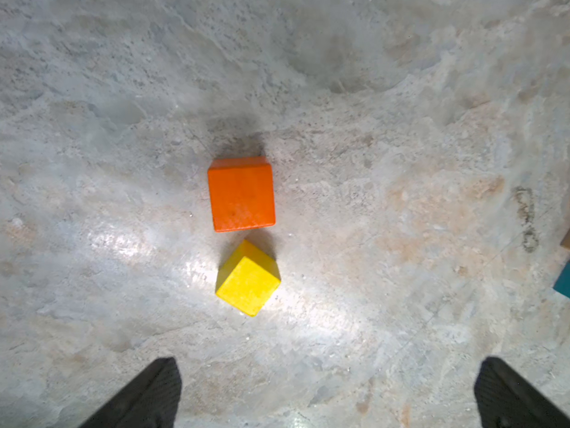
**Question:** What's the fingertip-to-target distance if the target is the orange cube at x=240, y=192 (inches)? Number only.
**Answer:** 3.2

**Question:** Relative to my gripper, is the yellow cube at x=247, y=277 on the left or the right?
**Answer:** left

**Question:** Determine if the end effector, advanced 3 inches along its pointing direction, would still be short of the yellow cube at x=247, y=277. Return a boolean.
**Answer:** false

